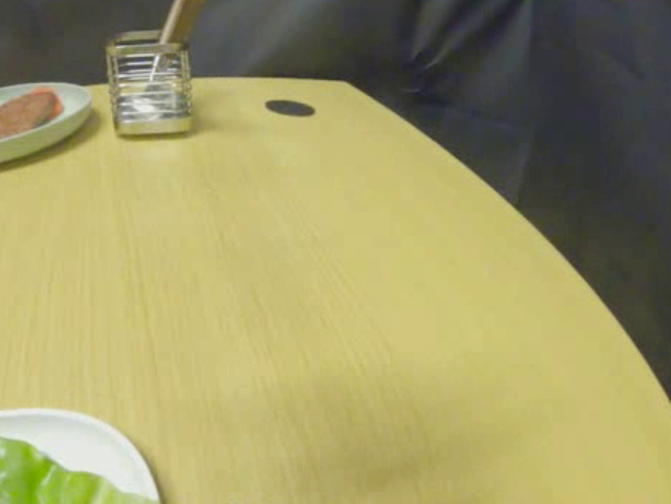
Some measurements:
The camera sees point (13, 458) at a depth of 12.7 cm.
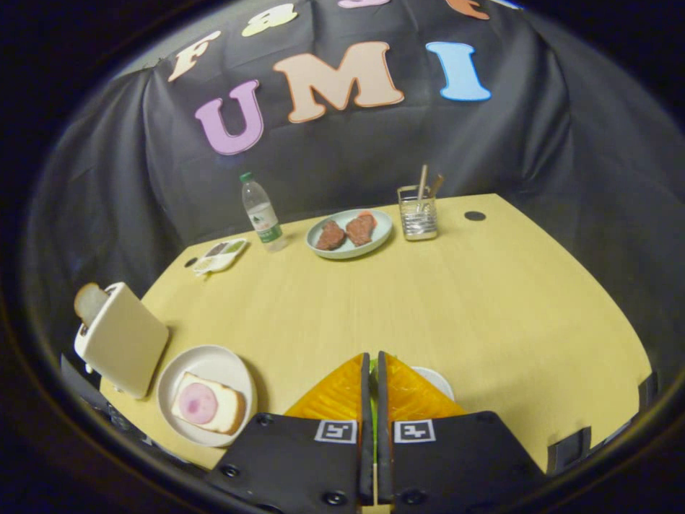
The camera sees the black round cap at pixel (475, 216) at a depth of 56.2 cm.
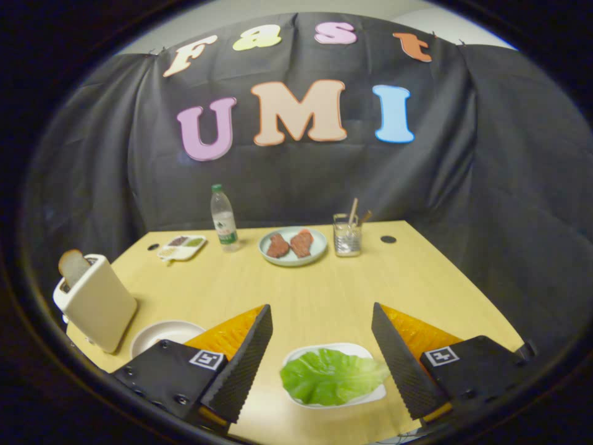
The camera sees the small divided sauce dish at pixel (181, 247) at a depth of 64.1 cm.
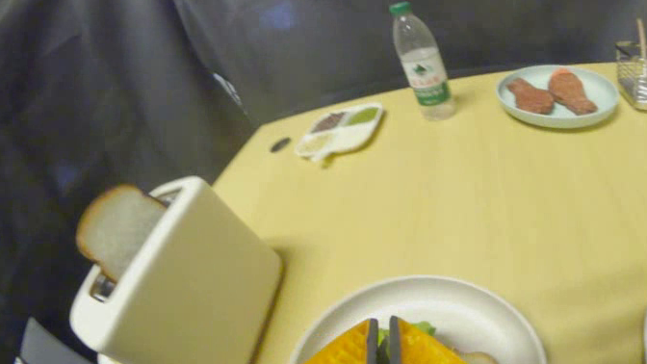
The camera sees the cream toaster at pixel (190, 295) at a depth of 24.9 cm.
